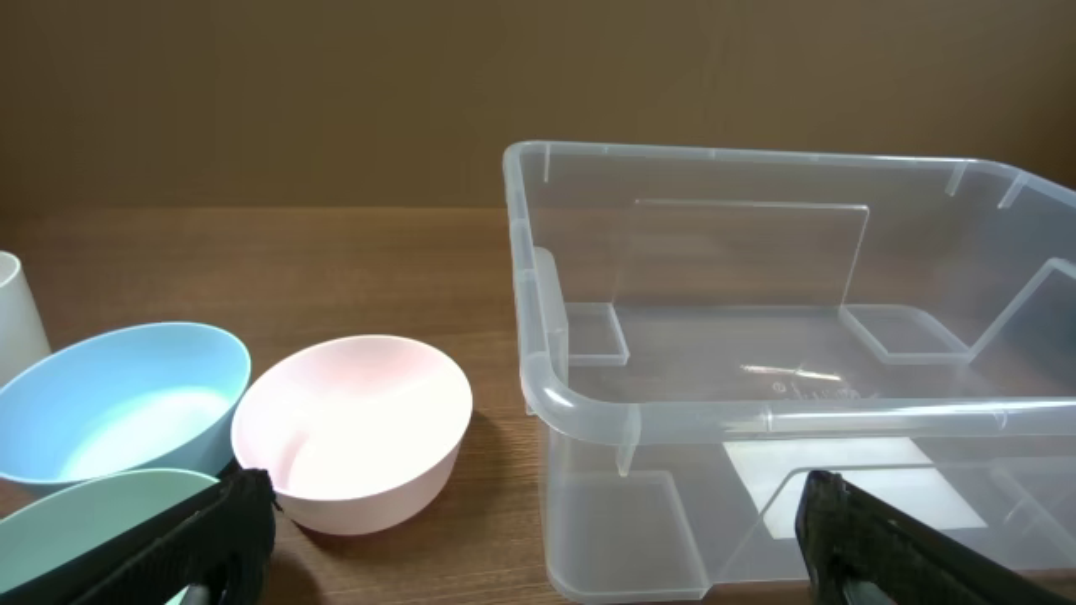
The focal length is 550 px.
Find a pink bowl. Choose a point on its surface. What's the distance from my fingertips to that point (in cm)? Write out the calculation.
Where the fingertips would meet: pixel (533, 497), depth ≈ 9.5 cm
Pink bowl: pixel (353, 414), depth ≈ 33.0 cm
Ahead = object depth − fingertip depth = 33.0 − 9.5 = 23.5 cm
Right of the fingertips ≈ -11.1 cm
Down from the fingertips ≈ 3.3 cm
Distance = √(ahead² + right² + down²) = √(23.5² + (-11.1)² + 3.3²) = 26.2 cm
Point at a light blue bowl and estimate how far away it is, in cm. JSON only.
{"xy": [121, 404], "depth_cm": 32.7}
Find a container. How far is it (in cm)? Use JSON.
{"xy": [794, 310], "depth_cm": 46.2}
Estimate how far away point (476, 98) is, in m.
0.55
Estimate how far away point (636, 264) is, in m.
0.43
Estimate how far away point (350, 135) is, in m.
0.56
